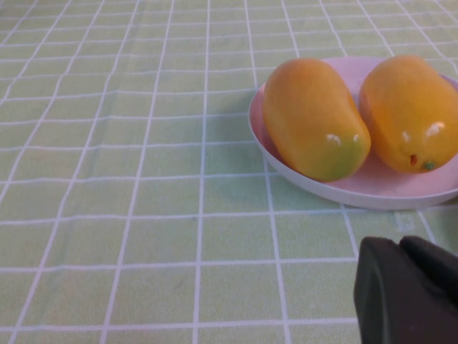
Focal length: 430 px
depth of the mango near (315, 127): 10.7 inches
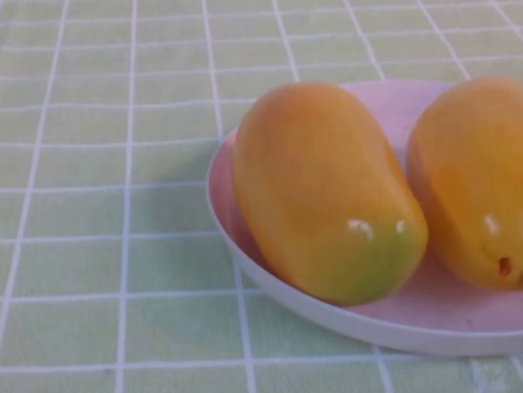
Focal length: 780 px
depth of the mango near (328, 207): 10.7 inches
